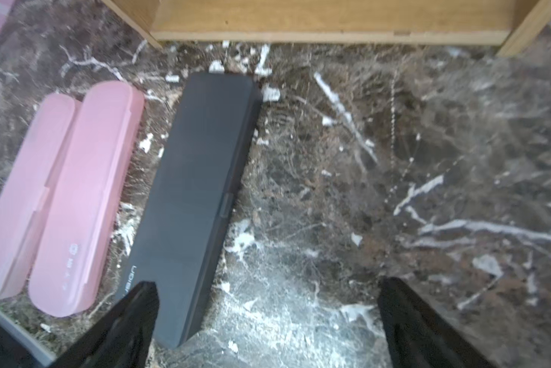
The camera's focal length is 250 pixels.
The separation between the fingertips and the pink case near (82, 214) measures 229 millimeters.
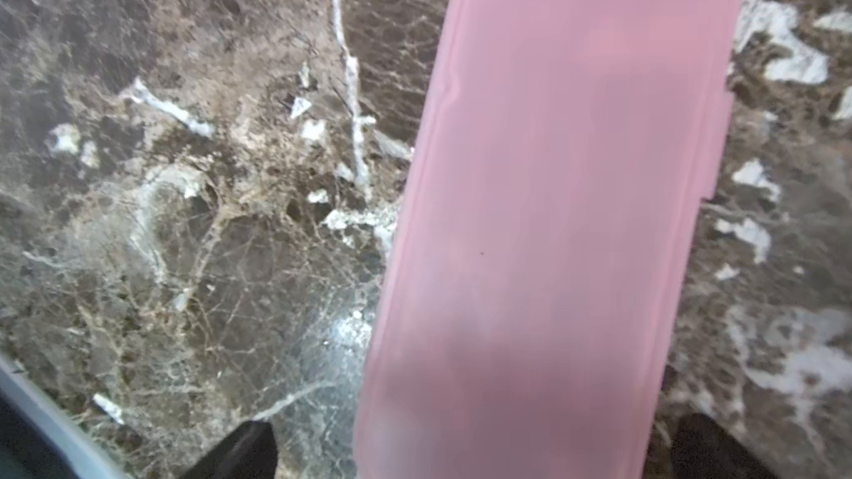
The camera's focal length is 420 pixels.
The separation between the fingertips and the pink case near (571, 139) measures 81 millimeters.
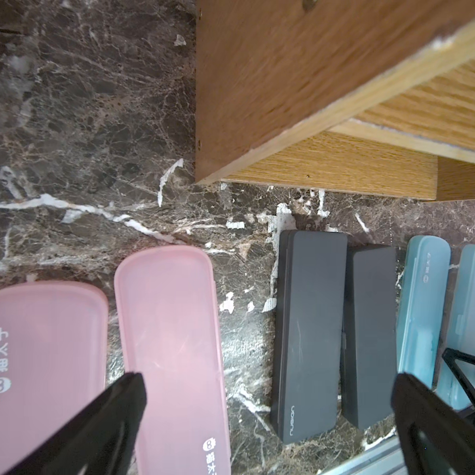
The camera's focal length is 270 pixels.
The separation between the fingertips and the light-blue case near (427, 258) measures 339 millimeters.
